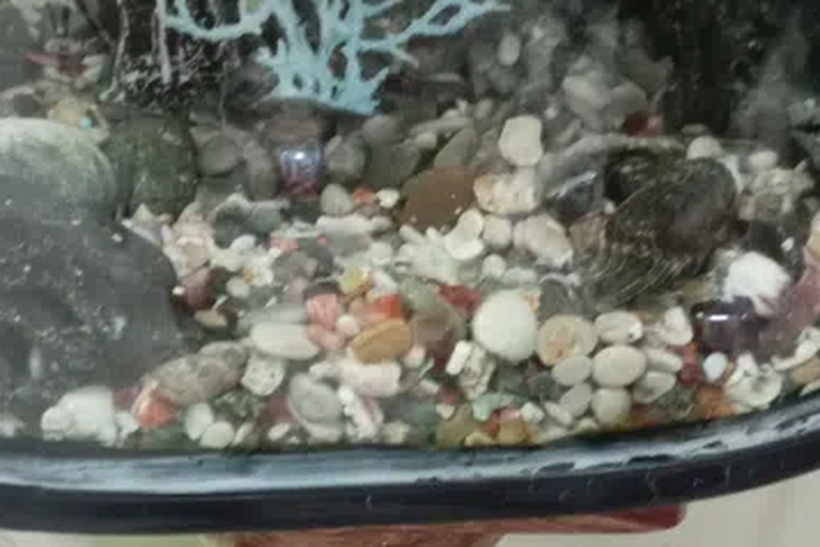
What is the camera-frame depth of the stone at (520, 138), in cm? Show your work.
Edge pixels: (520, 115), (520, 167)
Real size parallel to the image plane ~ 2.6 cm
Apparent size = 167 - 115 = 52 px
Focal length ~ 1530 px
Depth = focal length * real size / apparent size = 1530 * 2.6 / 52 = 76.5 cm
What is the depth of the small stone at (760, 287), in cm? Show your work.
Edge pixels: (726, 266), (785, 291)
Real size parallel to the image plane ~ 3.1 cm
Apparent size = sqrt((785 - 726)**2 + (291 - 266)**2) = 64 px
Depth = focal length * real size / apparent size = 1530 * 3.1 / 64 = 74.1 cm
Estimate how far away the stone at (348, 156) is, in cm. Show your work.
Edge pixels: (345, 135), (345, 184)
Real size parallel to the image plane ~ 2.4 cm
Apparent size = 184 - 135 = 49 px
Depth = focal length * real size / apparent size = 1530 * 2.4 / 49 = 74.9 cm
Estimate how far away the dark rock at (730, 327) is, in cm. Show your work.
Edge pixels: (691, 321), (762, 321)
Real size parallel to the image plane ~ 3.3 cm
Apparent size = 762 - 691 = 71 px
Depth = focal length * real size / apparent size = 1530 * 3.3 / 71 = 71.1 cm
